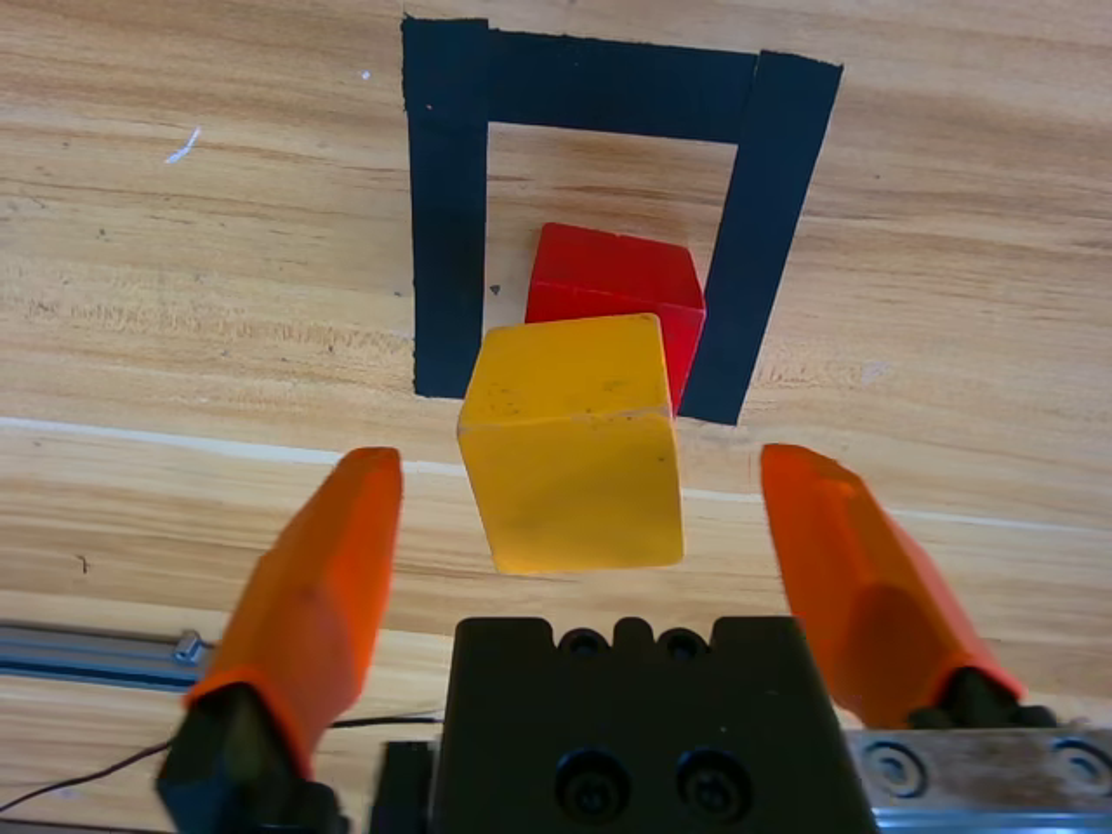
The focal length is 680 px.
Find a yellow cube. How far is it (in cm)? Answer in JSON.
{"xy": [565, 417], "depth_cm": 12.1}
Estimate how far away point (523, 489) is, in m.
0.13
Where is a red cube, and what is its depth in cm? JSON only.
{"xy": [593, 273], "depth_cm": 15.7}
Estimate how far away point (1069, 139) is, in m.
0.16
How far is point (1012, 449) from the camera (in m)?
0.21
